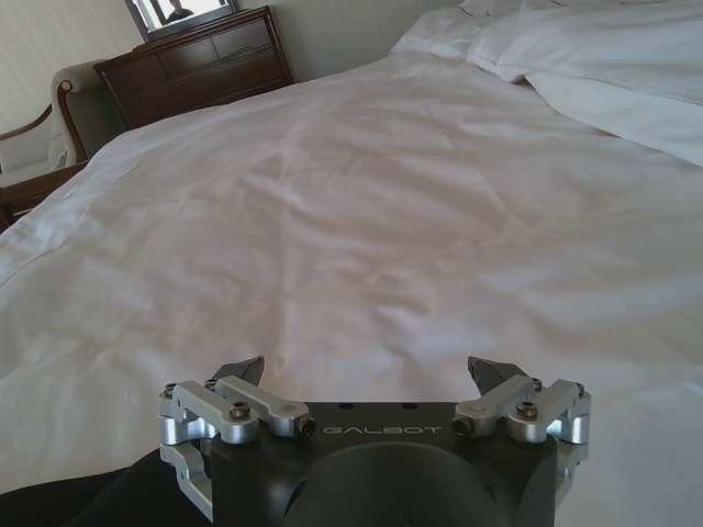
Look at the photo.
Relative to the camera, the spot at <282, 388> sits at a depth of 32 centimetres.
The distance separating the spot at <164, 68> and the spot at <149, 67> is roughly 9 centimetres.
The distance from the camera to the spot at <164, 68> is 272 centimetres.
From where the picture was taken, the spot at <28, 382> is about 40 centimetres away.
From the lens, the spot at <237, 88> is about 282 centimetres away.
